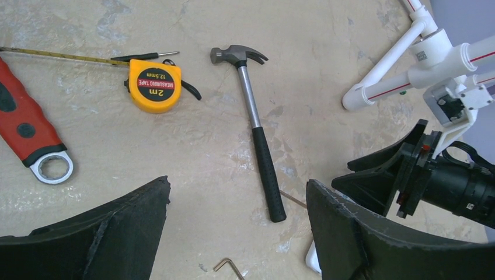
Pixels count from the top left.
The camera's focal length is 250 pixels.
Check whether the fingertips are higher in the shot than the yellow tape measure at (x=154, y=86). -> No.
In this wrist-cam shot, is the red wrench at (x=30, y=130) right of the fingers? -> No.
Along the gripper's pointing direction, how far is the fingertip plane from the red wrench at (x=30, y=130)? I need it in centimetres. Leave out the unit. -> 7.7
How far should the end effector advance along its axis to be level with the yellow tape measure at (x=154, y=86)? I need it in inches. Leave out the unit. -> 5.9
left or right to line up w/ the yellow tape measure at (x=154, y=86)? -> left
